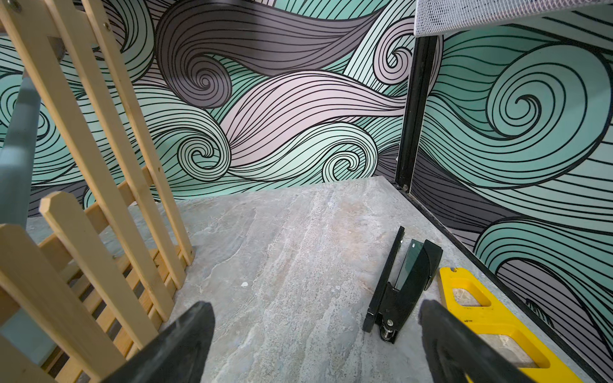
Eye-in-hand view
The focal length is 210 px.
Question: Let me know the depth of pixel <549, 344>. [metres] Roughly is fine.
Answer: Roughly 0.21 m.

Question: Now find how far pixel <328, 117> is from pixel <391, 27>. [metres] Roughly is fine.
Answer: Roughly 0.20 m.

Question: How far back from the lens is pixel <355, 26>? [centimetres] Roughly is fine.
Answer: Roughly 42 cm.

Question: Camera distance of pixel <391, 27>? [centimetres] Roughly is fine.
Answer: Roughly 43 cm.

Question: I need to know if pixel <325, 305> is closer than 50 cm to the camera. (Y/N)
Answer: Y.

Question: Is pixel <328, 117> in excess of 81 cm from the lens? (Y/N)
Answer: N.

